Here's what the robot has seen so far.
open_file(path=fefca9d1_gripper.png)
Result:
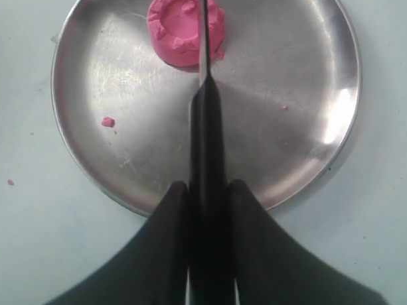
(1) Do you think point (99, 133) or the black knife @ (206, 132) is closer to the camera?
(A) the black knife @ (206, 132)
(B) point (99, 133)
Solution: (A)
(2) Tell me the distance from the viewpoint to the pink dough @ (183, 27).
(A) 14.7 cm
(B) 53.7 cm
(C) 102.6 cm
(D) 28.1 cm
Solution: (D)
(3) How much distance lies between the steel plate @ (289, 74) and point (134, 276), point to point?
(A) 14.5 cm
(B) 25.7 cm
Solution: (B)
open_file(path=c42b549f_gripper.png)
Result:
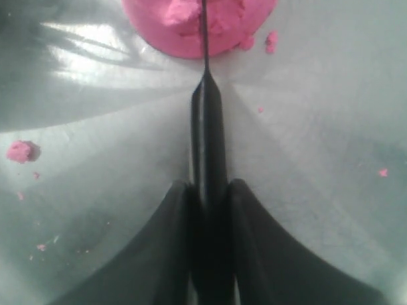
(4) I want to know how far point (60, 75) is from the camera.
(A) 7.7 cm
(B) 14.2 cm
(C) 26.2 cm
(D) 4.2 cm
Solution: (B)
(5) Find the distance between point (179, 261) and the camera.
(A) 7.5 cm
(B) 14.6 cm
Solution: (A)
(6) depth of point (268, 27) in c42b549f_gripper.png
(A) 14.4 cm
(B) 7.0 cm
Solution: (A)
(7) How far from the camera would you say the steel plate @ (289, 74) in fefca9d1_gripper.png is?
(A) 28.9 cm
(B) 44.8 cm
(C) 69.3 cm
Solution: (A)
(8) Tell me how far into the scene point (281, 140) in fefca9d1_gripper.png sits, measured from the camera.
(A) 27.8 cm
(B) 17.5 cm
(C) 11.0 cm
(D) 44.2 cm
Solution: (A)
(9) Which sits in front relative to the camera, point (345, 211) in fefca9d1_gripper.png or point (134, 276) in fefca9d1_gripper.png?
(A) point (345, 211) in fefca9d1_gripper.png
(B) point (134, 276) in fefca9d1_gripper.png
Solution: (B)
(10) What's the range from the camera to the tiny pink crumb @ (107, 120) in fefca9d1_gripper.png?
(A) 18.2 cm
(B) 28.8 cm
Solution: (B)
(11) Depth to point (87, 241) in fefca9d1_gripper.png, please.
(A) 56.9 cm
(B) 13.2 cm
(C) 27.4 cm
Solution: (C)
